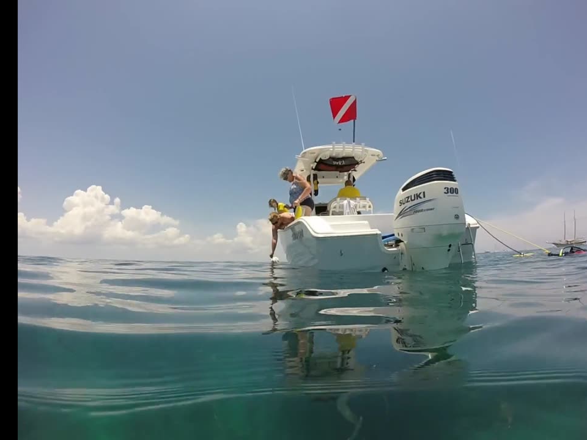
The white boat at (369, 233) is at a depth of 4.10m.
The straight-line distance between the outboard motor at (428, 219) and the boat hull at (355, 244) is 0.91m.
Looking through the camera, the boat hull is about 4.16m away.
